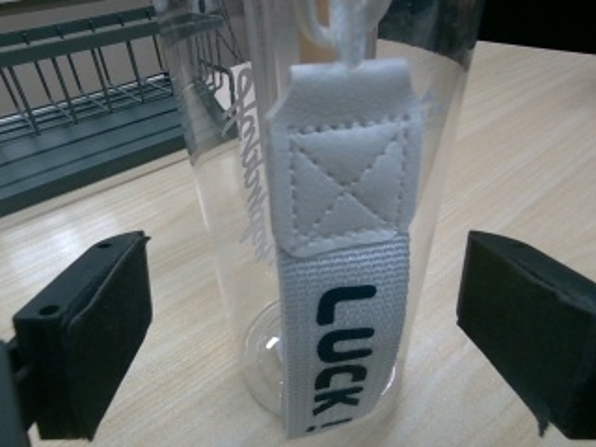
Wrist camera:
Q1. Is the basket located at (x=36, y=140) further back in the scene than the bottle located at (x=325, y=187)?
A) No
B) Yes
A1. B

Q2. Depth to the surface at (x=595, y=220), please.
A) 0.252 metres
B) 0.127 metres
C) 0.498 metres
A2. A

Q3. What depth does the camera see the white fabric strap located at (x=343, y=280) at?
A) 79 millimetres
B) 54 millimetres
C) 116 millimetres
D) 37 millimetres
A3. A

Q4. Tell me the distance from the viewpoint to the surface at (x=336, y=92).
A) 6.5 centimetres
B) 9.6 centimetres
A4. A

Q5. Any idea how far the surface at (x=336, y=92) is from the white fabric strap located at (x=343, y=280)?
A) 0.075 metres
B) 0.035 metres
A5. B

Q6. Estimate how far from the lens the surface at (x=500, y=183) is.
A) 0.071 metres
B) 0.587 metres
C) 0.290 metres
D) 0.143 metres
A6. C

